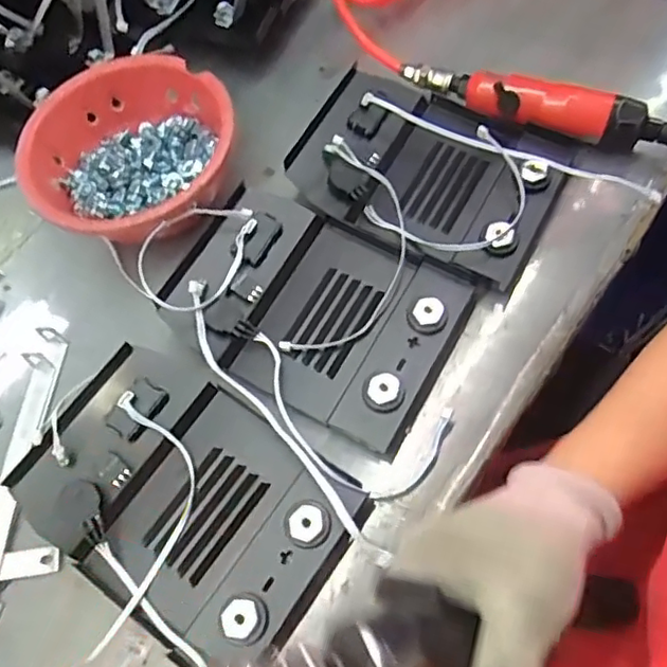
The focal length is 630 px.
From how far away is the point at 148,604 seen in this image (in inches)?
16.59

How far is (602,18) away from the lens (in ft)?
2.033

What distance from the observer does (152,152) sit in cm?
56.8

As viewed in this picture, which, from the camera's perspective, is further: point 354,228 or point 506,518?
point 354,228

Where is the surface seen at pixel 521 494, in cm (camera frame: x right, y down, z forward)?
(9.2, 7.9, 30.2)

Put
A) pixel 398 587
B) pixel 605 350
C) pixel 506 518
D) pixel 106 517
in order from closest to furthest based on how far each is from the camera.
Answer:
pixel 398 587 < pixel 506 518 < pixel 106 517 < pixel 605 350

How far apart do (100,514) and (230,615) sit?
11.4 centimetres

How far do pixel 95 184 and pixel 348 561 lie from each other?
0.373 metres

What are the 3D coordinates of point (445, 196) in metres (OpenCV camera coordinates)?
(0.100, -0.122, 0.553)

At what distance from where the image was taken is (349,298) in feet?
1.643

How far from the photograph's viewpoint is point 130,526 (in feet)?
1.453

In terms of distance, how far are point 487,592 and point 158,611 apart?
247 millimetres

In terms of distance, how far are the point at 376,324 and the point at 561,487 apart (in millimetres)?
223

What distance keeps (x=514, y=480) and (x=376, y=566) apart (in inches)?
5.39

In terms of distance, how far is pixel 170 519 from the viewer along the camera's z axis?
444 millimetres

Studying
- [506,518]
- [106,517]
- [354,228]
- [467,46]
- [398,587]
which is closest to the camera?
[398,587]

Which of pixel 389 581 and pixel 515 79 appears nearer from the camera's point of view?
pixel 389 581

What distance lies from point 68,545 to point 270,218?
27.8 cm

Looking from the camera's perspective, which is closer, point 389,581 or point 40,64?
point 389,581

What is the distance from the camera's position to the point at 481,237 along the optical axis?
0.489 meters

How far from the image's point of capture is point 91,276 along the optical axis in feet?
1.782

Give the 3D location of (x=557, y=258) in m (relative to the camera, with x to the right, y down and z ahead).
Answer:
(0.188, -0.063, 0.517)

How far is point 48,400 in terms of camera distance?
1.665ft
